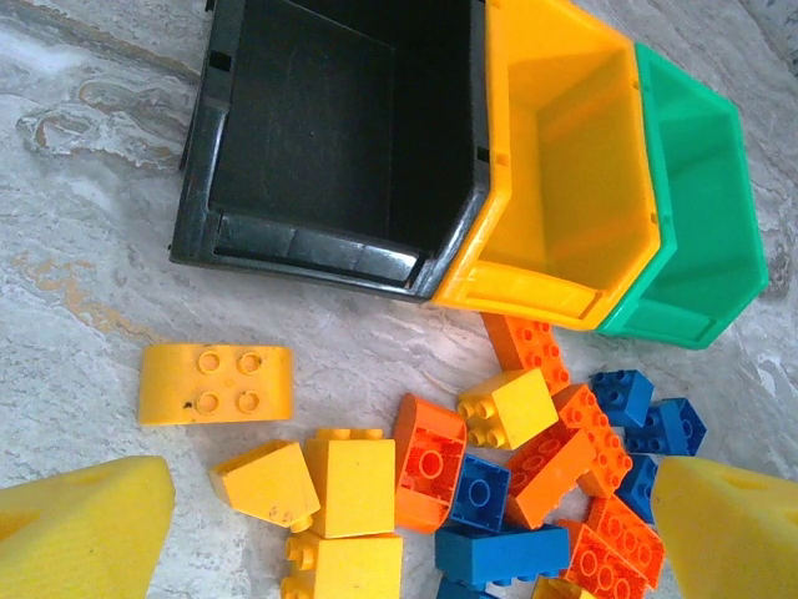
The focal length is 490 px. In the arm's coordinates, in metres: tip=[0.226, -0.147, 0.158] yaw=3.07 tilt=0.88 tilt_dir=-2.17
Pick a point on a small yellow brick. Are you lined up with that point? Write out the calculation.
Small yellow brick: pixel (264, 483)
Spot straight below the gripper: (258, 464)
Gap right in the picture ≈ 0.002 m
Gap up in the picture ≈ -0.007 m
Picture right, in the arm's axes = (cos(yaw), sin(yaw)) = (cos(3.07), sin(3.07)) = (-0.997, 0.072)
Picture up, in the arm's axes = (-sin(yaw), cos(yaw)) = (-0.072, -0.997)
Move = gap right * picture right + gap up * picture up = 0.002 * (-0.997, 0.072) + (-0.007) * (-0.072, -0.997) = (-0.001, 0.007) m
Goal = tip + move = (0.226, -0.147) + (-0.001, 0.007) = (0.225, -0.140) m
Length of the move = sqrt((-0.001)^2 + 0.007^2) = 0.007 m
Lined up (within 0.02 m)? 0.007 < 0.02, so yes
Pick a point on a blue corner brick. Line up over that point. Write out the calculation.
Blue corner brick: pixel (625, 392)
Spot straight below the gripper: (258, 464)
Gap right in the picture ≈ 0.227 m
Gap up in the picture ≈ 0.038 m
Picture right, in the arm's axes = (cos(yaw), sin(yaw)) = (cos(3.07), sin(3.07)) = (-0.997, 0.072)
Picture up, in the arm's axes = (-sin(yaw), cos(yaw)) = (-0.072, -0.997)
Move = gap right * picture right + gap up * picture up = 0.227 * (-0.997, 0.072) + 0.038 * (-0.072, -0.997) = (-0.229, -0.022) m
Goal = tip + move = (0.226, -0.147) + (-0.229, -0.022) = (-0.003, -0.169) m
Length of the move = sqrt((-0.229)^2 + (-0.022)^2) = 0.230 m
Lined up already (within 0.02 m)? 0.230 >= 0.02, so no
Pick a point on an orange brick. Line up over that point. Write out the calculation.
Orange brick: pixel (611, 518)
Spot straight below the gripper: (258, 464)
Gap right in the picture ≈ 0.222 m
Gap up in the picture ≈ -0.037 m
Picture right, in the arm's axes = (cos(yaw), sin(yaw)) = (cos(3.07), sin(3.07)) = (-0.997, 0.072)
Picture up, in the arm's axes = (-sin(yaw), cos(yaw)) = (-0.072, -0.997)
Move = gap right * picture right + gap up * picture up = 0.222 * (-0.997, 0.072) + (-0.037) * (-0.072, -0.997) = (-0.219, 0.053) m
Goal = tip + move = (0.226, -0.147) + (-0.219, 0.053) = (0.007, -0.094) m
Length of the move = sqrt((-0.219)^2 + 0.053^2) = 0.225 m
Lined up already (within 0.02 m)? 0.225 >= 0.02, so no
